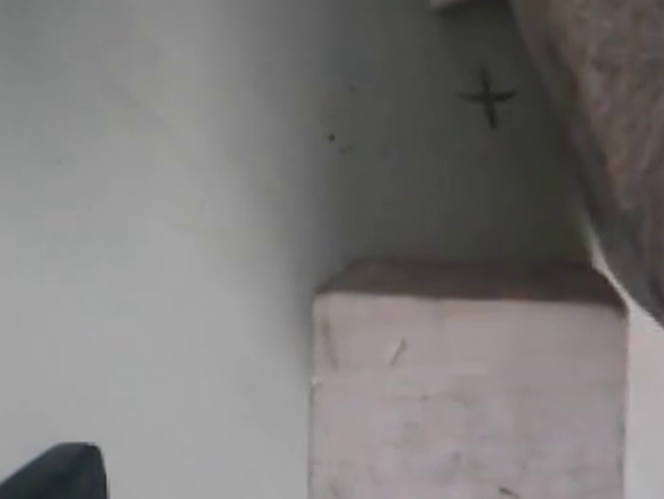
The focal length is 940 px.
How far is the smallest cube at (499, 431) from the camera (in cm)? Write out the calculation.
Physical span ≈ 4.0 cm
Edges: (310, 425), (625, 436)
Apparent span = √((625 − 310)² + (436 − 425)²) = 315 px
Distance from the camera = focal length × physical span / apparent span = 940 × 4.0 / 315 = 11.9 cm
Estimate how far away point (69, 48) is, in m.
0.160
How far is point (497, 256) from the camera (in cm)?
15.6
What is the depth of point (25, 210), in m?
0.163
